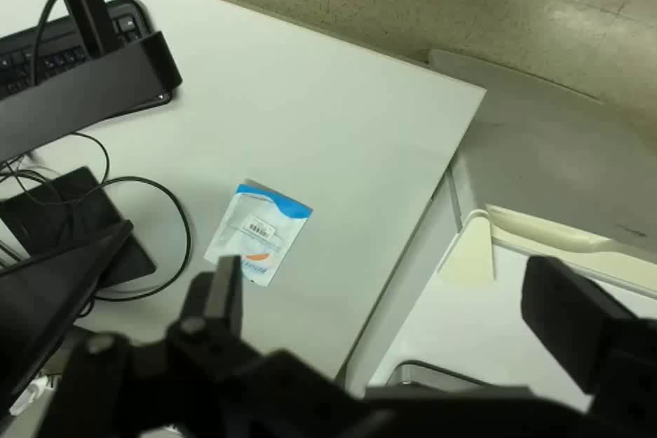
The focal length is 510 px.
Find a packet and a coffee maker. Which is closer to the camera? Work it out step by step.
Packet: pixel (259, 235), depth ≈ 93.6 cm
Coffee maker: pixel (430, 373), depth ≈ 82.0 cm
Comparison: 82.0 < 93.6
Closer to the camera: coffee maker
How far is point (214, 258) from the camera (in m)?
0.985
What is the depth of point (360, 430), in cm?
7.9
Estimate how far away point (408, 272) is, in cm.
85.2
